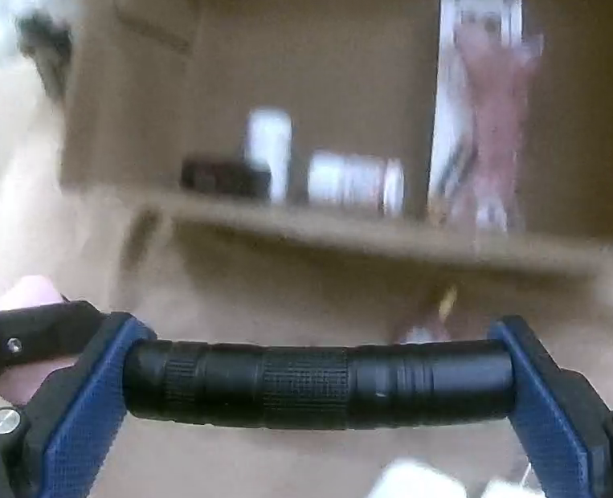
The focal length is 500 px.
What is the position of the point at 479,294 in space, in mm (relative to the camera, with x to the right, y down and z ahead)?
(88, 25, 243)

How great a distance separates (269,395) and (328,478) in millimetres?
156

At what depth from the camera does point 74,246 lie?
0.323 m

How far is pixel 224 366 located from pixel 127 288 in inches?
8.54

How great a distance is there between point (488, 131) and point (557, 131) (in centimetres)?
4.5

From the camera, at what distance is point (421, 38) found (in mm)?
260

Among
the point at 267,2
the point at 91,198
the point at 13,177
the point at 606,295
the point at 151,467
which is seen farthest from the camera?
the point at 13,177

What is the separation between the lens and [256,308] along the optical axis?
10.77 inches

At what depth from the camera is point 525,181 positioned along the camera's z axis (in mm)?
241

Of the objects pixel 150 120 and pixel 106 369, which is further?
pixel 150 120

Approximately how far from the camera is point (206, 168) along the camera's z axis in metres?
0.289

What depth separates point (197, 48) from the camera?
314 mm

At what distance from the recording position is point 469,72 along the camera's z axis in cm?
22.7

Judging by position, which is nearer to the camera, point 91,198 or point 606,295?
point 606,295

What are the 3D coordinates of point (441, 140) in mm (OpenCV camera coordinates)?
(70, -55, 243)

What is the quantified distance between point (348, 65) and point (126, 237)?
0.591 feet

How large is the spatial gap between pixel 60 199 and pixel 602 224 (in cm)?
36.3

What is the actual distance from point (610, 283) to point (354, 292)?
137 millimetres

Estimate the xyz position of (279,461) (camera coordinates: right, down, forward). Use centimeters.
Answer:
(-1.5, 11.1, 24.0)

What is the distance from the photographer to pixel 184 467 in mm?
251

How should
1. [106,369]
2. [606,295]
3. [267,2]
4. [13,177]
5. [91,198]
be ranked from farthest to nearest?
1. [13,177]
2. [91,198]
3. [267,2]
4. [606,295]
5. [106,369]

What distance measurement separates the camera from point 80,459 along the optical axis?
7.8cm

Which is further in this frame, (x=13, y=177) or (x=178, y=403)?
(x=13, y=177)
